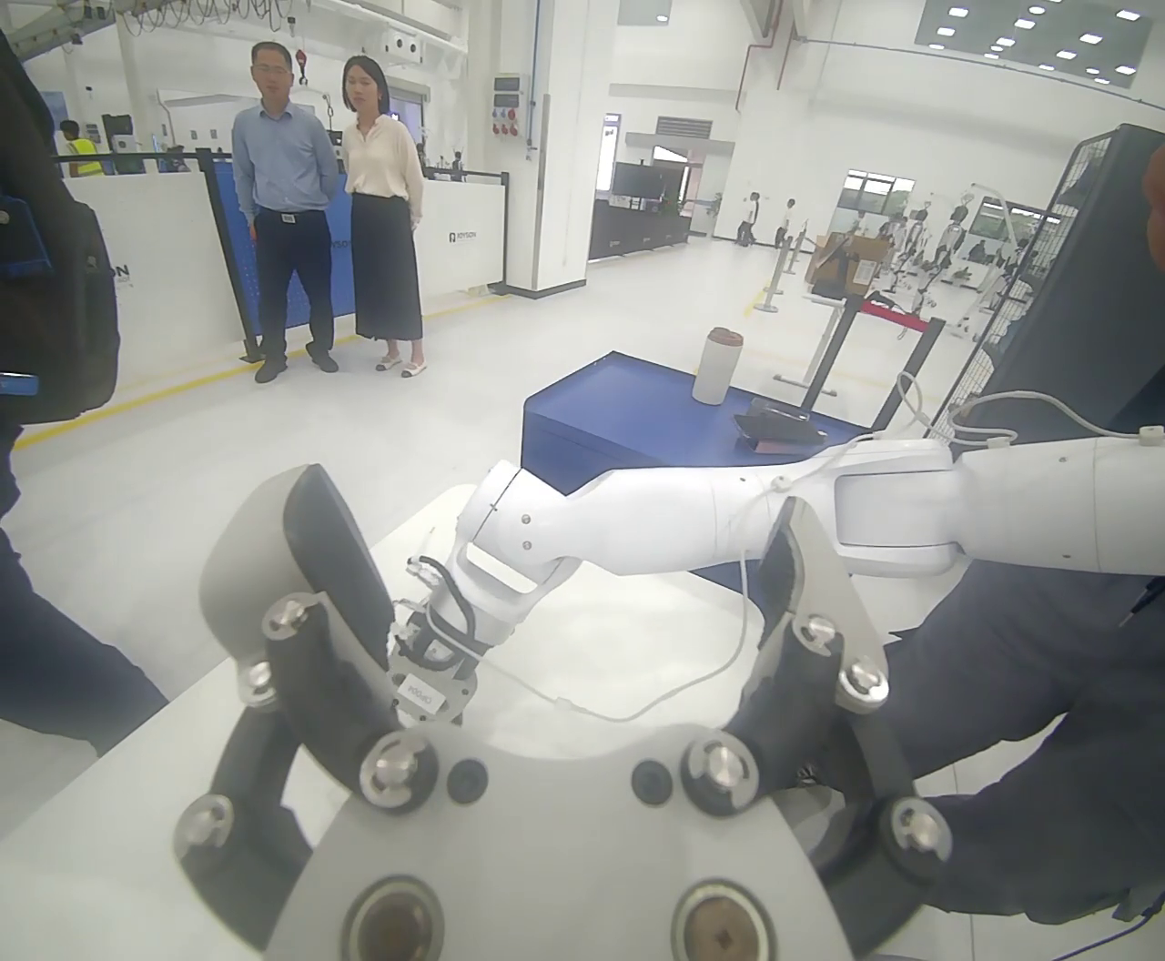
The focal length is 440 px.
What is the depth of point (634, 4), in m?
5.154
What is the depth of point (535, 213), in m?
4.211
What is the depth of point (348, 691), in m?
0.071
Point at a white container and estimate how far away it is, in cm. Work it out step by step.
Pixel: (722, 348)
Edge pixels: (704, 402), (728, 331)
Size in pixels = √((728 - 704)² + (402 - 331)²) = 75 px
Actual size ≈ 15.6 cm
Depth = focal length × actual size / size in pixels = 440 × 15.6 / 75 = 91.5 cm
